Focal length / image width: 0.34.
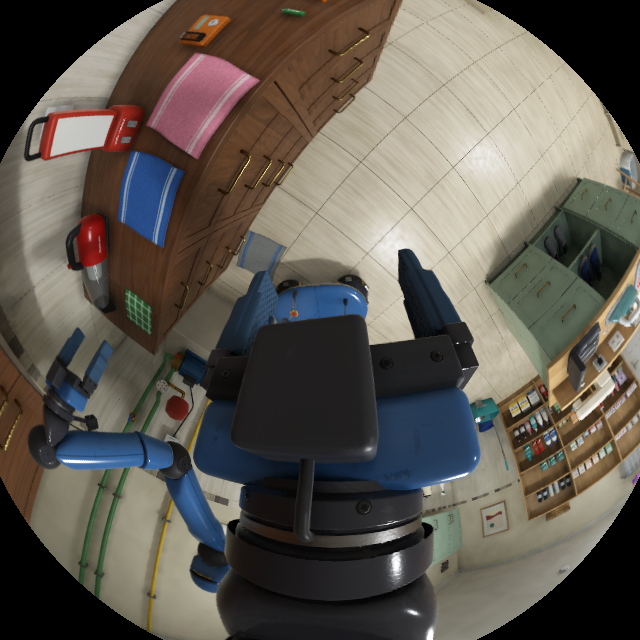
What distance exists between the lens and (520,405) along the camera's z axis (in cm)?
203.0

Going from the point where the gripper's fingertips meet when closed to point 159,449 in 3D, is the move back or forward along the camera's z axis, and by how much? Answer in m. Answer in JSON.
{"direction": "forward", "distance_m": 0.153}

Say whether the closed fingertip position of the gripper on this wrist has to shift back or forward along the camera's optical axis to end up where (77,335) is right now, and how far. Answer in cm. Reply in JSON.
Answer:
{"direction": "forward", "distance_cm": 6.7}

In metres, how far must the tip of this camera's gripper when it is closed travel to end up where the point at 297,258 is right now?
1.242

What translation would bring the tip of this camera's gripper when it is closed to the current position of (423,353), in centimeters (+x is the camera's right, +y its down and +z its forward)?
(2.5, 4.5, -8.8)

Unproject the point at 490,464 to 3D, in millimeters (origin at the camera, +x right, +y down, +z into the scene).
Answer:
(2621, 2221, 2014)

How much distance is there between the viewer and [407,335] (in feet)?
5.399

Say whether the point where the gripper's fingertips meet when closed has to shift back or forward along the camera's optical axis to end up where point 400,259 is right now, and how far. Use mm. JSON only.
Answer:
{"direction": "back", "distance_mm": 23}

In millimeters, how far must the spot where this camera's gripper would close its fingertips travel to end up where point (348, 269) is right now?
1246

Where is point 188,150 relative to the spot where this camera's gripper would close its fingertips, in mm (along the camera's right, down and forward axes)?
(-271, -302, 119)

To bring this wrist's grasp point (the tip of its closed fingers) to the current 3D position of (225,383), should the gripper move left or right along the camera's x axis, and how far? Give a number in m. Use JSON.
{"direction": "left", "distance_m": 0.047}

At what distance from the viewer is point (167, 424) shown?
3.350ft

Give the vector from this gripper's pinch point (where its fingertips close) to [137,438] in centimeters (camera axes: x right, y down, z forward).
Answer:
(-37.8, 27.3, 11.9)

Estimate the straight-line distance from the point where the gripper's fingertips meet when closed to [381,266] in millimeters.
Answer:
1265

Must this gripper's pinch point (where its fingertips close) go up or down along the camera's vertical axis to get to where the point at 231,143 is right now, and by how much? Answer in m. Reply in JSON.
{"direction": "up", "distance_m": 0.343}

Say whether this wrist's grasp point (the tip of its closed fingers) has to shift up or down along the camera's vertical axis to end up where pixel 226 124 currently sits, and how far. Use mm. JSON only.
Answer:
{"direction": "up", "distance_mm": 329}

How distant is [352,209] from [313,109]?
26.26 inches

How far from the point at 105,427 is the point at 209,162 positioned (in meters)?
1.482

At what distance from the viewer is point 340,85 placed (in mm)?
435

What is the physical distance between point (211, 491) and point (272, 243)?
163.7cm
